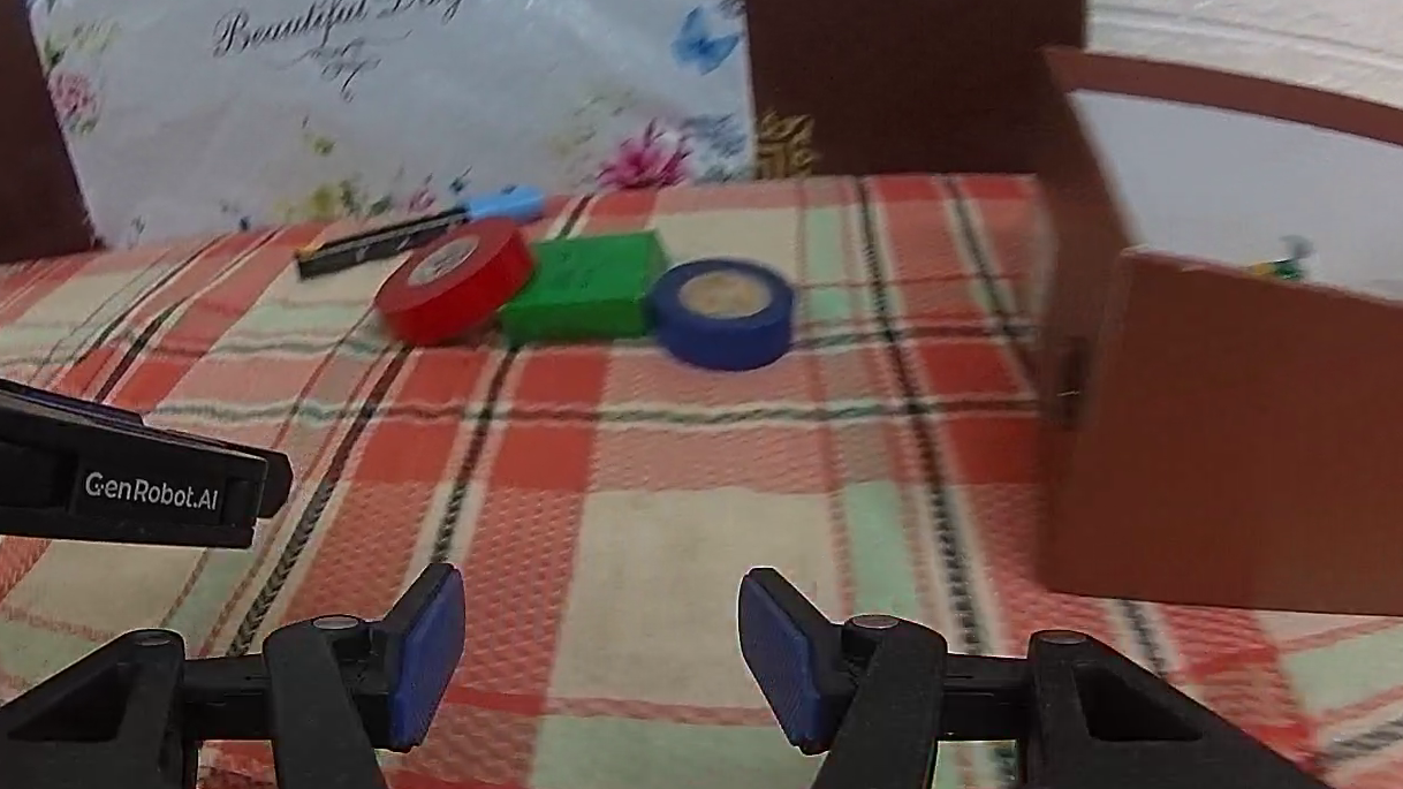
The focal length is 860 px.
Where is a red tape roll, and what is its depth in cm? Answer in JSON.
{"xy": [457, 282], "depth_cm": 33.5}
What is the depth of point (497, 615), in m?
0.225
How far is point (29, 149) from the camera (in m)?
0.518
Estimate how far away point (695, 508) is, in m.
0.254
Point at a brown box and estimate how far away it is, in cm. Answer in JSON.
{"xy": [1244, 439], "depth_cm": 15.9}
